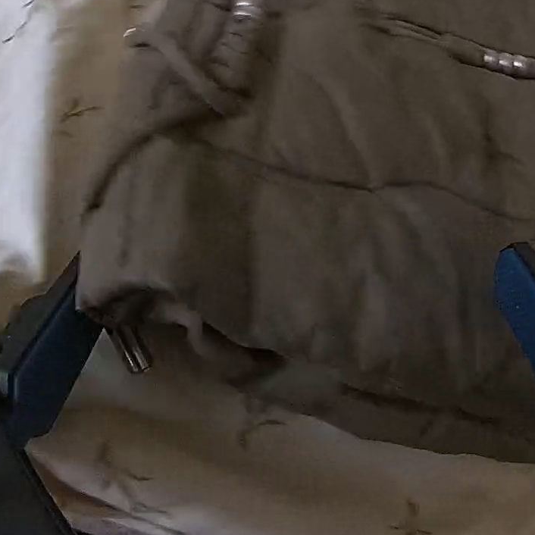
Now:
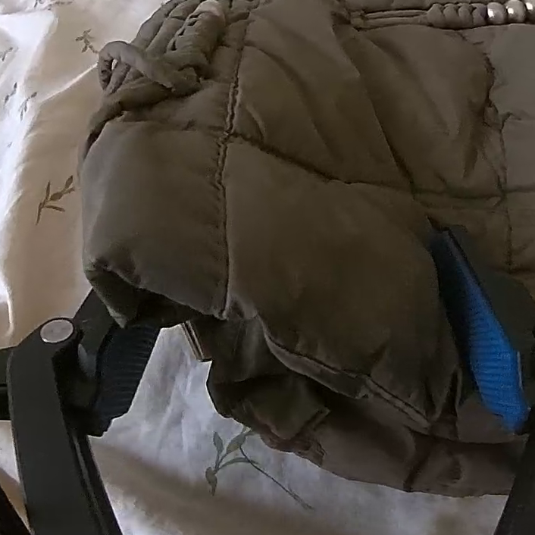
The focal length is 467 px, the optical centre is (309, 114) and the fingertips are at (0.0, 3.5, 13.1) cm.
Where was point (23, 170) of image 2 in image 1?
[47, 85]
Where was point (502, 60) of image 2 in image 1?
[496, 104]
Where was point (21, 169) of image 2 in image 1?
[45, 83]
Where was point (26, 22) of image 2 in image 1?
out of view
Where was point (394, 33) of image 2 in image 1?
[412, 46]
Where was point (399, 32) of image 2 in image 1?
[416, 46]
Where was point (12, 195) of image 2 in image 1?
[32, 112]
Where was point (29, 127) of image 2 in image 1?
[50, 34]
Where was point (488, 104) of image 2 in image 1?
[486, 138]
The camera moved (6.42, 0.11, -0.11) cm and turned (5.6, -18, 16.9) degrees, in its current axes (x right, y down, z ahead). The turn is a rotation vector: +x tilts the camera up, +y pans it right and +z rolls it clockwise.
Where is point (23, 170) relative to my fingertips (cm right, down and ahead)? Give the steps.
In image 1: (47, 85)
Lens distortion: large, but it mostly cancels out here
With the camera's turn undone = (47, 85) rotated by (-5.6, 18, -16.9) degrees = (222, 180)
Disparity in x = 222 - 23 = 199 px
Pixels from centre = 222 - 309 = -87 px
Depth = (focal length * move right - pixels from centre * move ahead) / disparity = (467 * 6.42 - (-87) * (-0.11)) / 199 = (2998.14 - 9.57) / 199 = 2988.57 / 199 = 15.0 cm
Right of the camera ≈ -10.6 cm
Down from the camera ≈ 2.1 cm
Offset = (right, down, depth) - fingertips = (-10.6, 2.1, 15.0) - (0.0, 3.5, 13.1) = (-10.6, -1.4, 1.9) cm
Between the fingers? no
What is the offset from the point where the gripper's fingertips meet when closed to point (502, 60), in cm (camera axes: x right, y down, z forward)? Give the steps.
In image 1: (496, 104)
Lens distortion: large, but it mostly cancels out here
With the camera's turn undone = (496, 104) rotated by (-5.6, 18, -16.9) degrees = (688, 63)
Disparity in x = 688 - 502 = 186 px
Pixels from centre = 688 - 309 = 379 px
Depth = (focal length * move right - pixels from centre * move ahead) / disparity = (467 * 6.42 - 379 * (-0.11)) / 186 = (2998.14 - (-41.69)) / 186 = 3039.83 / 186 = 16.3 cm
Right of the camera ≈ 7.2 cm
Down from the camera ≈ -2.0 cm
Offset = (right, down, depth) - fingertips = (7.2, -2.0, 16.3) - (0.0, 3.5, 13.1) = (7.2, -5.5, 3.2) cm
Between the fingers? no
